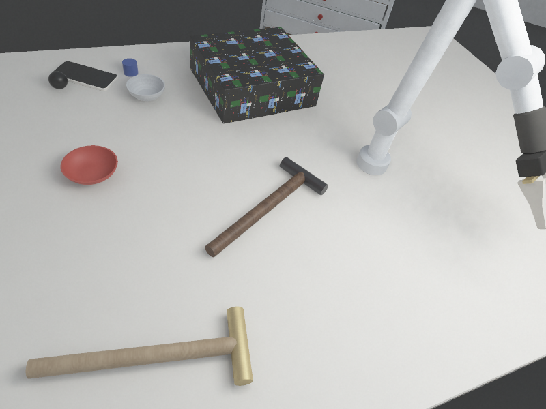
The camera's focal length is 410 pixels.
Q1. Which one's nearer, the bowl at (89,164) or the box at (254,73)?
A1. The bowl

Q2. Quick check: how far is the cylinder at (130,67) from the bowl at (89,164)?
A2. 321 mm

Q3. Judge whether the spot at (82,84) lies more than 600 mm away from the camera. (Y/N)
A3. Y

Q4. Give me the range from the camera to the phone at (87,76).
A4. 990 mm

